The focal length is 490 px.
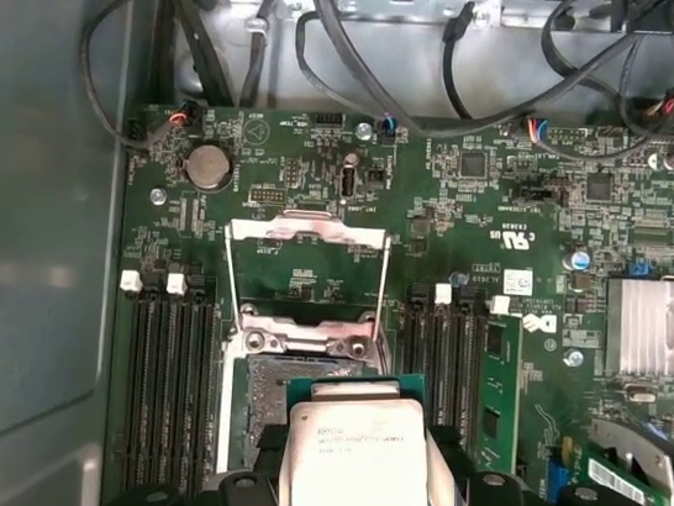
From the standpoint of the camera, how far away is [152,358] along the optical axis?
0.730 ft

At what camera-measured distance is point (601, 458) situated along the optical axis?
0.604 ft

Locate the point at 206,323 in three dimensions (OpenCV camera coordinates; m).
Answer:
(-0.059, 0.032, 0.221)

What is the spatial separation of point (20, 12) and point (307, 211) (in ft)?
0.42

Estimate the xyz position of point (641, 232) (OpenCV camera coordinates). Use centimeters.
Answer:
(14.0, -0.9, 22.5)

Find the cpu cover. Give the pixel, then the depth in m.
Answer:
(309, 230), 0.225 m

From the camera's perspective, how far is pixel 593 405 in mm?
221

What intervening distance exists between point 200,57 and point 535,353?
8.39 inches

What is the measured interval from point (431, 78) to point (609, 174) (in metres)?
0.10

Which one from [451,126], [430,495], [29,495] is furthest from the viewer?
[451,126]

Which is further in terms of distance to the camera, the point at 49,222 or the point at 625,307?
the point at 625,307

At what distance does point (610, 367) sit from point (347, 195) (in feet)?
0.46

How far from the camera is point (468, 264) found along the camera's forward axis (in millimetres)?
225

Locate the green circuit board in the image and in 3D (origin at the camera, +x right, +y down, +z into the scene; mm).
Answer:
[495, 199], at (73, -25, 227)

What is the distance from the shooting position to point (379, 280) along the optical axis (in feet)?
0.74

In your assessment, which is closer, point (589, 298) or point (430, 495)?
point (430, 495)

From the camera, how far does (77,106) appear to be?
0.625ft

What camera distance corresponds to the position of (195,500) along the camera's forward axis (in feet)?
0.35

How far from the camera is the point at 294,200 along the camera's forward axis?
0.748 ft
